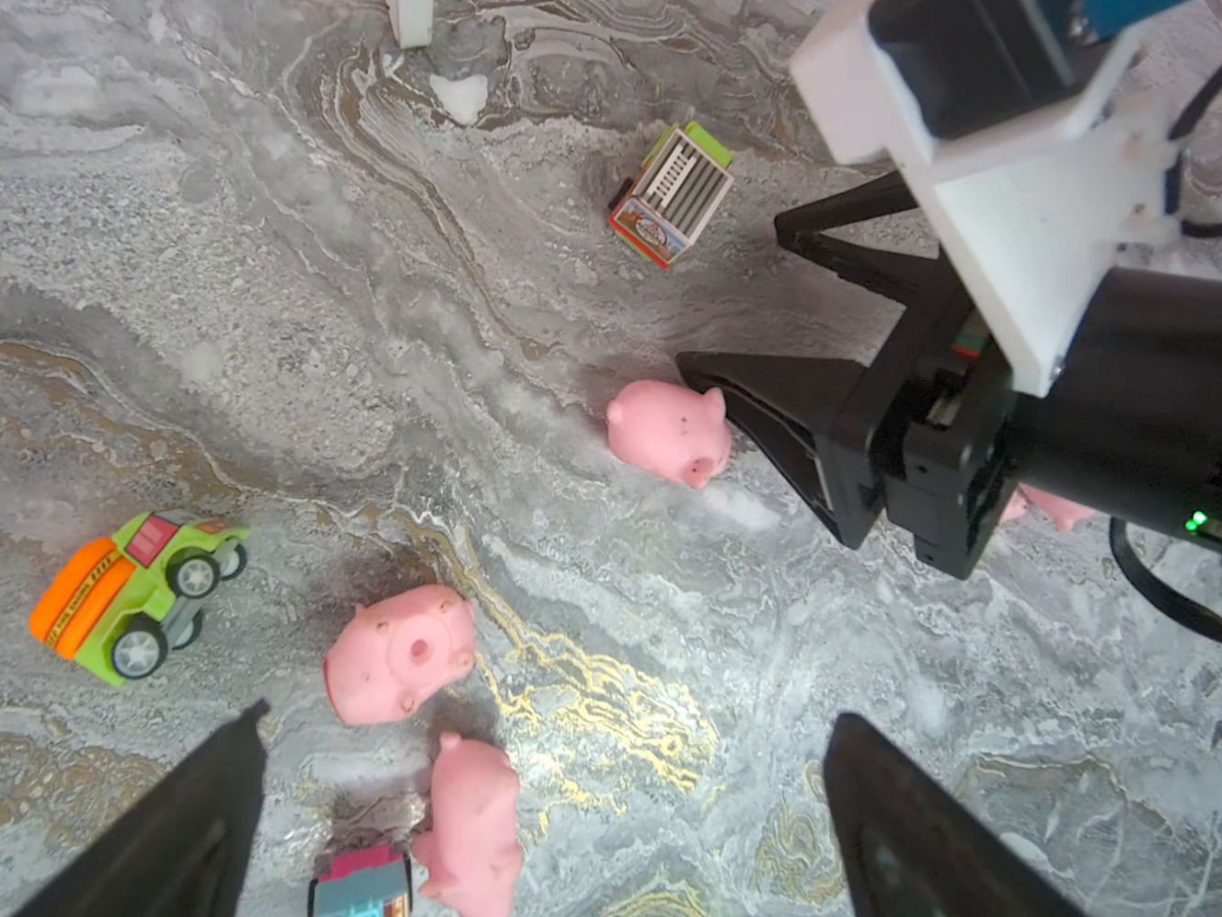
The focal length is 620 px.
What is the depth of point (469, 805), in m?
0.183
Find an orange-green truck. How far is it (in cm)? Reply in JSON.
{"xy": [126, 594], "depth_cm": 16.9}
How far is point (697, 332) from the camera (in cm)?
24.3
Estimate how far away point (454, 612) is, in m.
0.190
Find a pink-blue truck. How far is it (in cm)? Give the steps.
Pixel: (363, 904)
Edge pixels: (309, 901), (411, 901)
Apparent size = 411 - 309 = 102 px
Physical size ≈ 2.8 cm
Distance = focal length · physical size / apparent size = 620 · 2.8 / 102 = 17.0 cm
